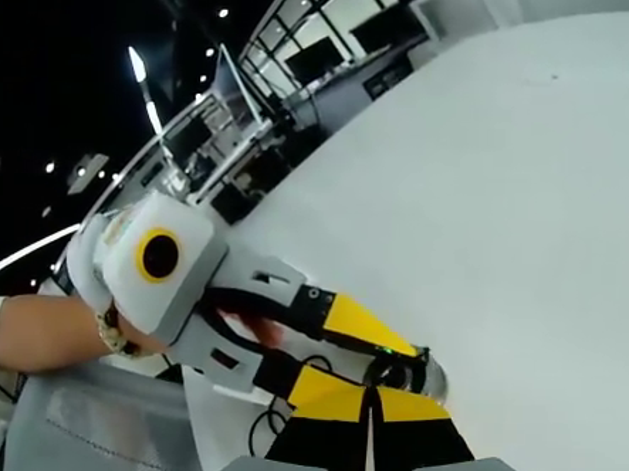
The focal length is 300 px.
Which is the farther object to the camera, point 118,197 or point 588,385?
point 118,197

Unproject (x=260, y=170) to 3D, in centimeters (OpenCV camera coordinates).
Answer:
(-73.6, -85.1, 390.7)

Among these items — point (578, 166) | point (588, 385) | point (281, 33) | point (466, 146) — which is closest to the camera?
point (588, 385)

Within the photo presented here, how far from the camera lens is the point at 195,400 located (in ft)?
0.867

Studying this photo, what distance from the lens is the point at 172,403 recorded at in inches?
11.27

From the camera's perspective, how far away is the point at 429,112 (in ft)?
1.381

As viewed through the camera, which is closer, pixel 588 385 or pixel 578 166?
pixel 588 385

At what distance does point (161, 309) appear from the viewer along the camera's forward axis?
13.9 cm

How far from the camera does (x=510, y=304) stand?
0.134 m

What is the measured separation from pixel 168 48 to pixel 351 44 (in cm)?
377.3

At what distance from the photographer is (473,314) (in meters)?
0.147

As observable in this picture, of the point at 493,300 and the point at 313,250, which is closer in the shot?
the point at 493,300

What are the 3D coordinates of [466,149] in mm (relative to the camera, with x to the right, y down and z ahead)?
(155, -91, 274)

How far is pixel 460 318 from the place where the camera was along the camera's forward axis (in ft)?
0.496

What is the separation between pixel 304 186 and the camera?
0.517m

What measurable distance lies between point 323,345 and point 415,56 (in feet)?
7.409

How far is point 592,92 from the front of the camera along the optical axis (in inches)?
7.64

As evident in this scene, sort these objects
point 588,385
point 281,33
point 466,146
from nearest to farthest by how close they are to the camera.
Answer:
point 588,385, point 466,146, point 281,33

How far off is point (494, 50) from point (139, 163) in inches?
221.32

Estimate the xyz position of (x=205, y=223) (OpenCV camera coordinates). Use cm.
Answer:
(-6.3, -0.7, 16.5)

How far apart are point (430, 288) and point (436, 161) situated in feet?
0.559

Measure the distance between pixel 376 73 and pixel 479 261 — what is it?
6.953ft

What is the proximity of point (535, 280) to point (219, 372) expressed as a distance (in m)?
0.180
